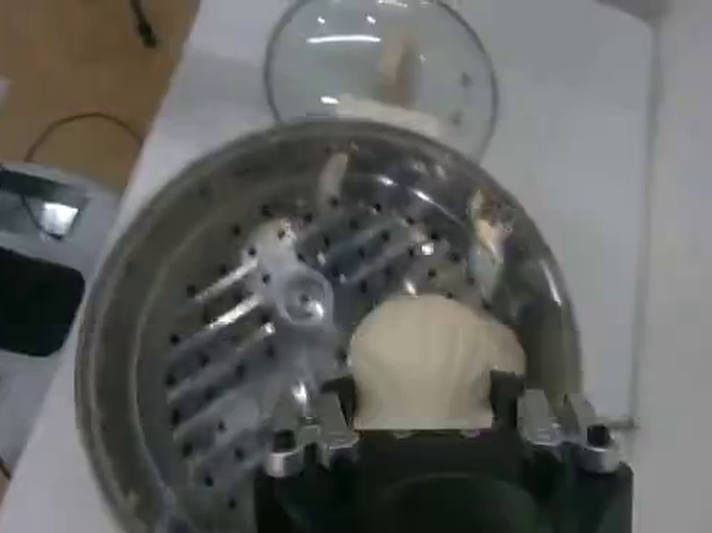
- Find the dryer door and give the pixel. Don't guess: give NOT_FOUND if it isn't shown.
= NOT_FOUND
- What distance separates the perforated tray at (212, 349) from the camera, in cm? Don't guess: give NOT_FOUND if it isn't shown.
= 34.1
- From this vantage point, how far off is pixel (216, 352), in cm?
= 34.0
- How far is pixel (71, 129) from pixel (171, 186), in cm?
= 125.5
